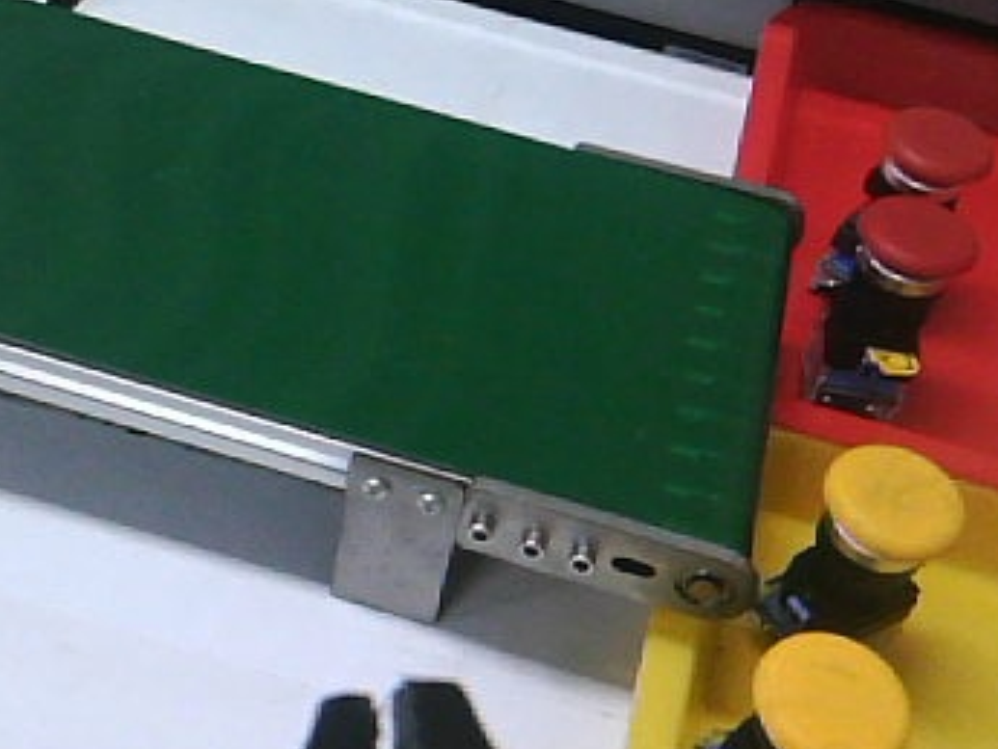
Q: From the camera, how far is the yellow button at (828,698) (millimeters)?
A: Approximately 344mm
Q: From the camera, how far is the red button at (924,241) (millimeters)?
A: Approximately 459mm
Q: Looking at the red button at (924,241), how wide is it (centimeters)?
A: Approximately 3.7cm
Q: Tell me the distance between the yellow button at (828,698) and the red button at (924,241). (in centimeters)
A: Approximately 18.1cm
